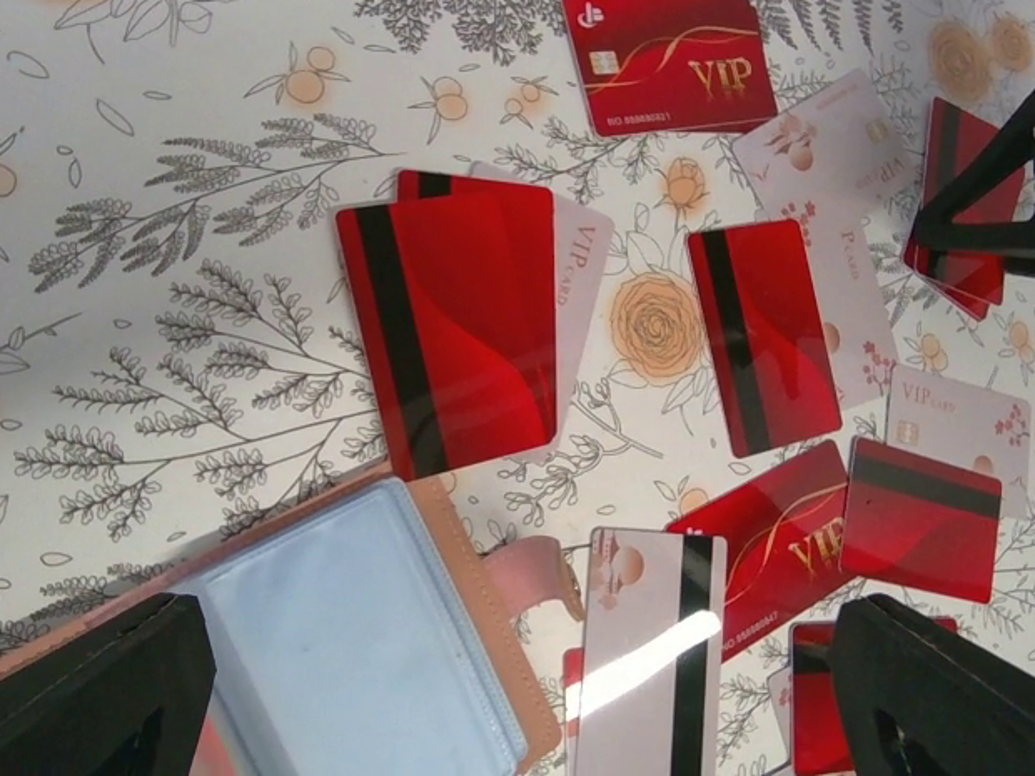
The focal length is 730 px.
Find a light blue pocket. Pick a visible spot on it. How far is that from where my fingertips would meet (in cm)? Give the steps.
Where the fingertips would meet: at (524, 634), depth ≈ 9.5 cm
Light blue pocket: at (358, 688), depth ≈ 20.1 cm
Ahead = object depth - fingertip depth = 20.1 - 9.5 = 10.6 cm
Right of the fingertips ≈ -4.4 cm
Down from the fingertips ≈ 5.3 cm
Distance = √(ahead² + right² + down²) = √(10.6² + (-4.4)² + 5.3²) = 12.6 cm
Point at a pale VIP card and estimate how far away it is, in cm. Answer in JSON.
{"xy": [646, 730], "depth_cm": 24.2}
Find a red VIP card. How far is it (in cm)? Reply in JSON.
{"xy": [666, 45], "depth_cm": 27.2}
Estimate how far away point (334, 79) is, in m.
0.228
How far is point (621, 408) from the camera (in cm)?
25.2
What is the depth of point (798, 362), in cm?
27.9
